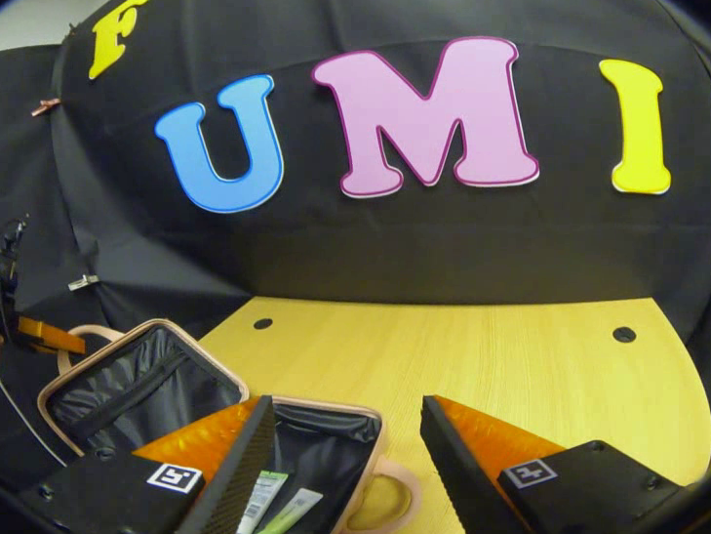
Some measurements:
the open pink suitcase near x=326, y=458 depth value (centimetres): 36
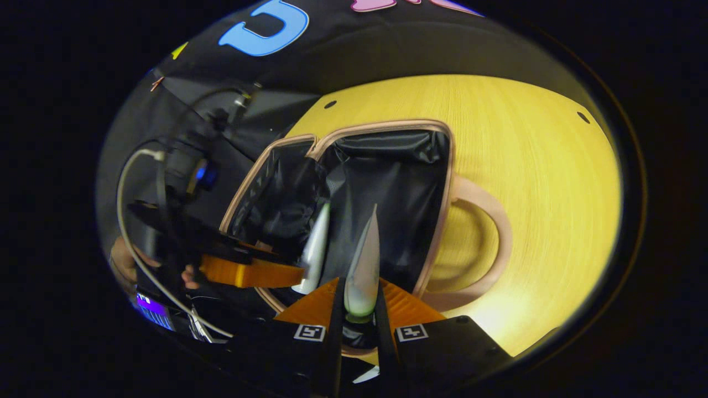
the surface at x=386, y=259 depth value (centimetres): 22
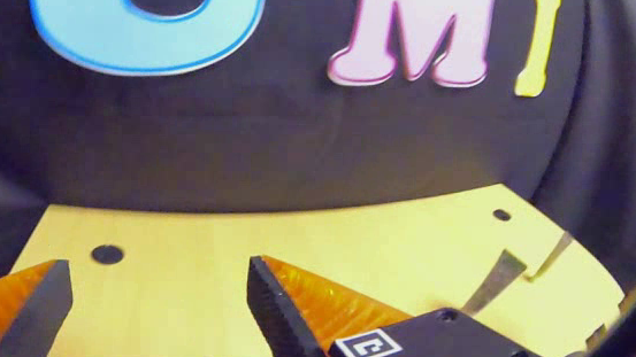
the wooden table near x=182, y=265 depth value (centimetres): 55
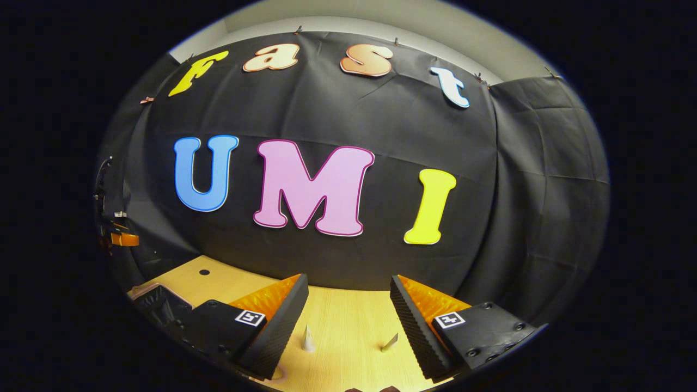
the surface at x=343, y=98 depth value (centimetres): 47
